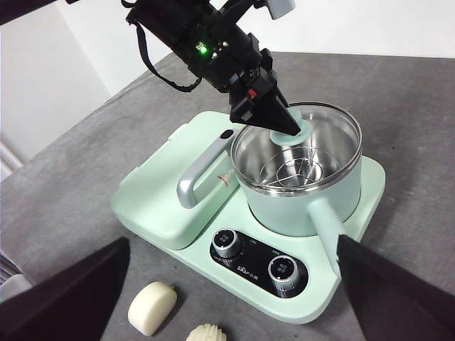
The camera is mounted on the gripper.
> Is the steamer near (x=284, y=206) to the gripper's left or to its right? Tell me briefly.
The steamer near (x=284, y=206)? right.
> how far till the fingertips are even with the steamer near (x=284, y=206)
In mm, please. No need to be exact. Tell me briefly.
Close to 214 millimeters.
